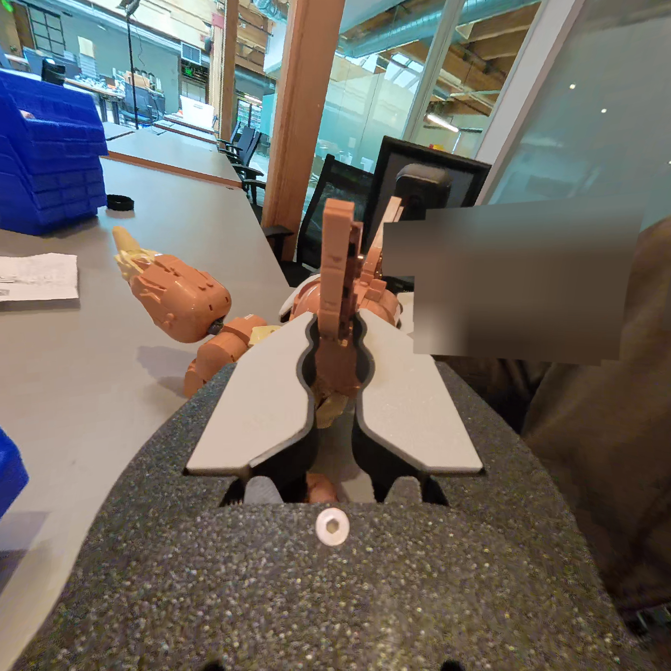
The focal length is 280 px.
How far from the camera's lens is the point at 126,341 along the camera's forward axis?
0.27m

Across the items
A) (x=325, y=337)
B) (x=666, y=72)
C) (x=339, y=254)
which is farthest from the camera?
(x=666, y=72)

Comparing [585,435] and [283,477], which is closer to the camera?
[283,477]

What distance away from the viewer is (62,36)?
405.4 centimetres

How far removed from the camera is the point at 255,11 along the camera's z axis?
15.807ft

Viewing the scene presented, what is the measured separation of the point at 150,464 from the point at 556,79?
2386 millimetres

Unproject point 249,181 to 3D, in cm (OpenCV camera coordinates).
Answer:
(-51.4, -91.3, 167.3)

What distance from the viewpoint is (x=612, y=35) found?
133.0 cm

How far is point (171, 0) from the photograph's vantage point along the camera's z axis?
425.9 cm

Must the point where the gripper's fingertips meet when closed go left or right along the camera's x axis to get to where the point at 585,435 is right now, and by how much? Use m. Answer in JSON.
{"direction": "right", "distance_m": 0.235}

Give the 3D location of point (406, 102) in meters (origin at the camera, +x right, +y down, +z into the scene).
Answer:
(0.684, -2.230, 2.695)

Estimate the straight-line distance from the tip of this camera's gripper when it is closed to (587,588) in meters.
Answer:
0.12

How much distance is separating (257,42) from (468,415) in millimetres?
7196

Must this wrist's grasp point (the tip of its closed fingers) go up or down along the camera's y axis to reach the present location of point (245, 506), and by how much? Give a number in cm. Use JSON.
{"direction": "down", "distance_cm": 4.2}

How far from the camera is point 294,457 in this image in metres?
0.07

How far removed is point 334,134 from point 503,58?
2658mm

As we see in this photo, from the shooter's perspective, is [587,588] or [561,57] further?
[561,57]

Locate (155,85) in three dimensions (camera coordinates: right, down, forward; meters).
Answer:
(-2.889, -4.012, 4.524)

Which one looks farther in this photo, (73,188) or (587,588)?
(73,188)

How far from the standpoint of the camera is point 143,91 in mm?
4406

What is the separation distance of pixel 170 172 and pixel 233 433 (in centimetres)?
155.5

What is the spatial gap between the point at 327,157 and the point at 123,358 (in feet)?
4.82

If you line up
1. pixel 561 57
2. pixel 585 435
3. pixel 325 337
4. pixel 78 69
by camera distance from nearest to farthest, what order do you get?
pixel 325 337 → pixel 585 435 → pixel 561 57 → pixel 78 69

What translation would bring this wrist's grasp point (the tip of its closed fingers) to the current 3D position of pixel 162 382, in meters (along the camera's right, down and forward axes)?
(-0.146, 0.050, 0.093)

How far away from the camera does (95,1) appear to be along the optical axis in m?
3.83

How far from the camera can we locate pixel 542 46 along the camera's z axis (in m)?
1.51

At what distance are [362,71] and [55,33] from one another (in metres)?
4.49
